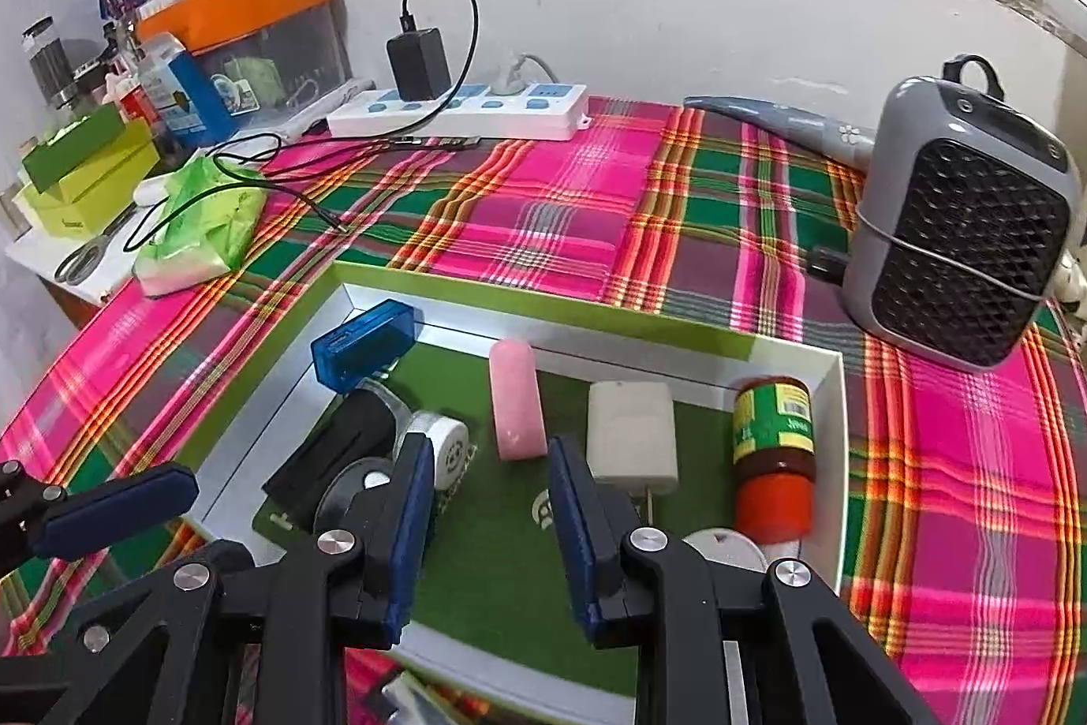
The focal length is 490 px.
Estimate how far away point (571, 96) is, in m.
0.37
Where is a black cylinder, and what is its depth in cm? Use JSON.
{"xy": [332, 453], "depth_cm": 17.4}
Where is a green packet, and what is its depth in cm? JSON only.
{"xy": [198, 228], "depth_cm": 30.2}
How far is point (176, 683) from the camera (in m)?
0.04
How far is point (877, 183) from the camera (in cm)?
15.1
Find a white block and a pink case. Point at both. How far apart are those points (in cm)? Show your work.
White block: pixel (629, 437), depth ≈ 16.1 cm
Pink case: pixel (515, 401), depth ≈ 17.7 cm
Gap across the image ≈ 4.1 cm
Depth gap = 17.7 - 16.1 = 1.6 cm
Total distance = √(gap across the image² + depth gap²) = √(4.1² + 1.6²) = 4.4 cm
